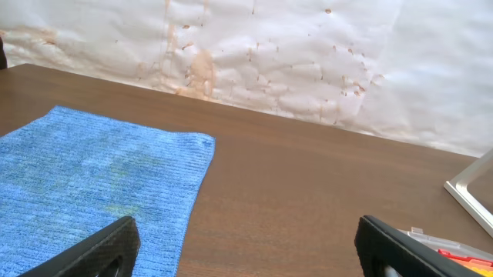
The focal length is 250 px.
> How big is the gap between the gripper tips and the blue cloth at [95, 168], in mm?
321 millimeters
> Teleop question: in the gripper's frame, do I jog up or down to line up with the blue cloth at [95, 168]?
down
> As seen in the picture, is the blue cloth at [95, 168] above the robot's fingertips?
yes
